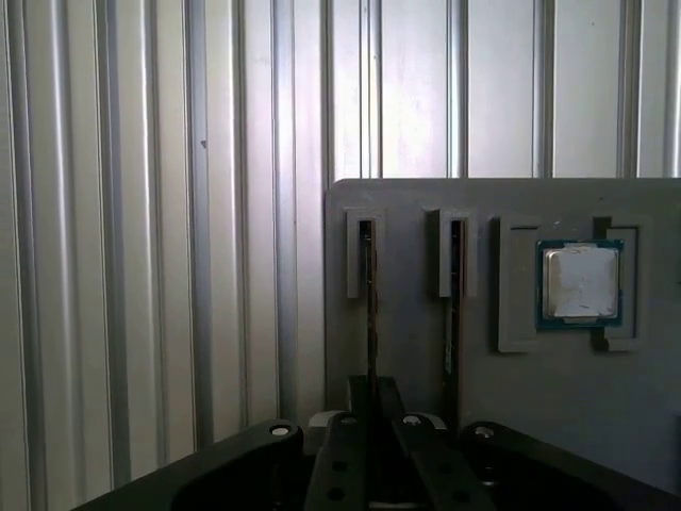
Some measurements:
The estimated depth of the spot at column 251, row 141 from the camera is 19 cm.
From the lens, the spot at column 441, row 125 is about 19 cm away.
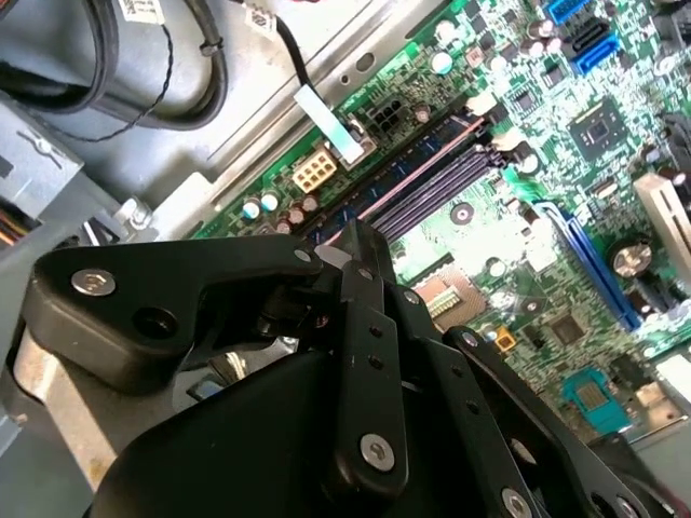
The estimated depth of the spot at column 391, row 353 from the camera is 9 cm.
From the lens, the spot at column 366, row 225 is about 15 cm away.
